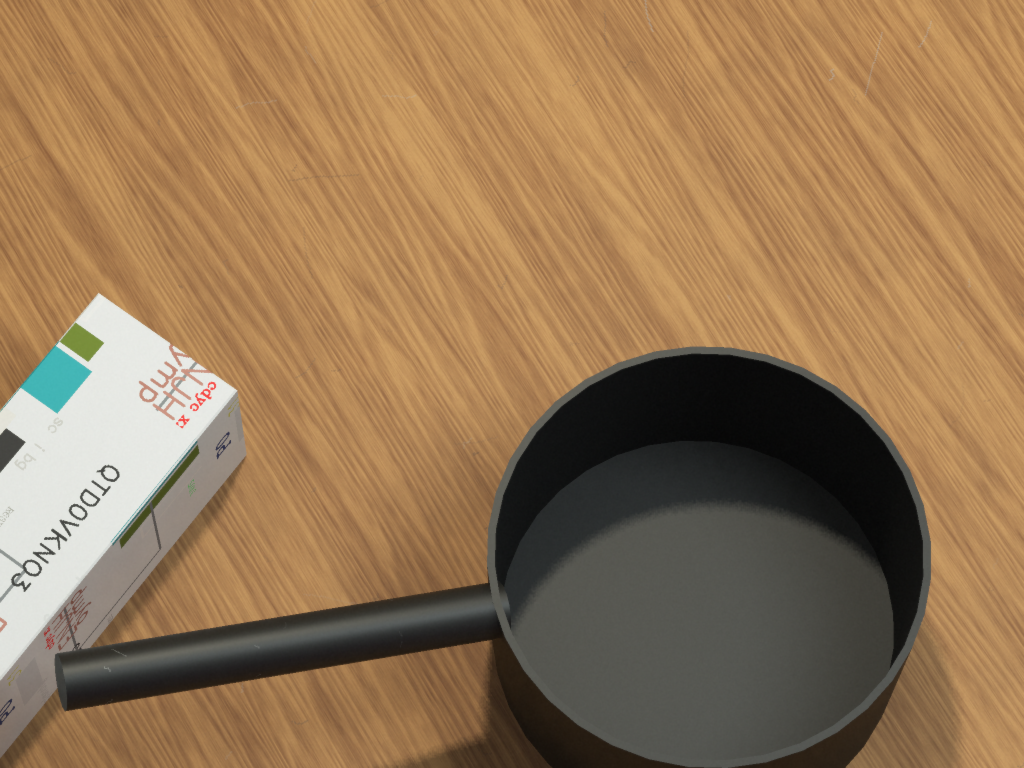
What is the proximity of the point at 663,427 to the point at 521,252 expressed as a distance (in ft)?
0.346

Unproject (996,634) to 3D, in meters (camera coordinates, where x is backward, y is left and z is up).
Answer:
(-1.651, -0.196, -0.101)

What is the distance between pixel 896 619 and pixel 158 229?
0.349 meters

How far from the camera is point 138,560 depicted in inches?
64.14

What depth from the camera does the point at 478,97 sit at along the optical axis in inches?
68.29

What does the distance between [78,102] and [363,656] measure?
31.8 centimetres

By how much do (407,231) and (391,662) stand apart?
18.8 centimetres

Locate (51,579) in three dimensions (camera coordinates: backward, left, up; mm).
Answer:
(-1577, 177, -75)

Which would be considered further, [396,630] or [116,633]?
[116,633]

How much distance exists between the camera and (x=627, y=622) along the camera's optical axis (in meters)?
1.647

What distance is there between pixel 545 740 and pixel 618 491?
120mm

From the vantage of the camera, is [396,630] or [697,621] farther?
[697,621]

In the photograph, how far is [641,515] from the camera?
166.3 cm

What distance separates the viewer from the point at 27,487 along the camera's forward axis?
5.217 feet

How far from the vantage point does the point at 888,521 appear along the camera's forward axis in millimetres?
1621

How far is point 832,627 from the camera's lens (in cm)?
164.7

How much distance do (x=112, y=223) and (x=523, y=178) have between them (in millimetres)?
173

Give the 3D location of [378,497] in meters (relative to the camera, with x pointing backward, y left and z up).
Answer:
(-1.669, 0.054, -0.046)

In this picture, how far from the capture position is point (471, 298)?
5.582 ft

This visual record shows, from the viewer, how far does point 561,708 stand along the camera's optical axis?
1539mm
